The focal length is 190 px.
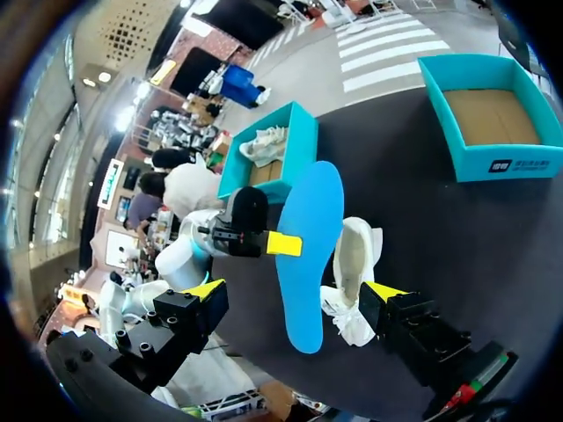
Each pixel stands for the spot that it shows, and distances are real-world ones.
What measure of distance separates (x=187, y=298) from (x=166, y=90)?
22.721ft

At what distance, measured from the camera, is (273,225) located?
2.113 feet

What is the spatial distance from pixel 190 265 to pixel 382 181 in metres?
0.49

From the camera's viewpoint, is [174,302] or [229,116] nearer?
[174,302]

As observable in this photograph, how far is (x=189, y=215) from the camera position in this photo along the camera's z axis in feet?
1.28

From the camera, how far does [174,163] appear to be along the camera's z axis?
4.422 feet

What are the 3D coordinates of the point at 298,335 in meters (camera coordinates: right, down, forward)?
(0.006, 0.164, 0.218)

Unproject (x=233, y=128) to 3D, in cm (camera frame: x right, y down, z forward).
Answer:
(-117.1, -170.0, 318.0)

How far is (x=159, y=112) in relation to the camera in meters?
2.83

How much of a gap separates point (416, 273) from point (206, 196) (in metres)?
1.17

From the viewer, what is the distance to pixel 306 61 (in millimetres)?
2245

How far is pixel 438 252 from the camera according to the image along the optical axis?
30.0 cm

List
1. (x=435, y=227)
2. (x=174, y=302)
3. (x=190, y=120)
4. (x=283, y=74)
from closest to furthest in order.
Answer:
(x=174, y=302) < (x=435, y=227) < (x=283, y=74) < (x=190, y=120)

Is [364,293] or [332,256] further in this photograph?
[332,256]

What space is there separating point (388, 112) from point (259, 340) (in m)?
0.88

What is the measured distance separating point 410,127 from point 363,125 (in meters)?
0.15

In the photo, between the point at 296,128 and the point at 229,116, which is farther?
the point at 229,116

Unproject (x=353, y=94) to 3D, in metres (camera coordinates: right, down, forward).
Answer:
(0.600, -1.235, 1.515)

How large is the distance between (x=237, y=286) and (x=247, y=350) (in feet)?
0.92

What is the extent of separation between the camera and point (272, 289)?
0.58 meters

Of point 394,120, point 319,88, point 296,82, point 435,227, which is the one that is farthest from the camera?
point 296,82

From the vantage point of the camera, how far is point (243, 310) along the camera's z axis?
64.8 cm

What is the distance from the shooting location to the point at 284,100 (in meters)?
2.27
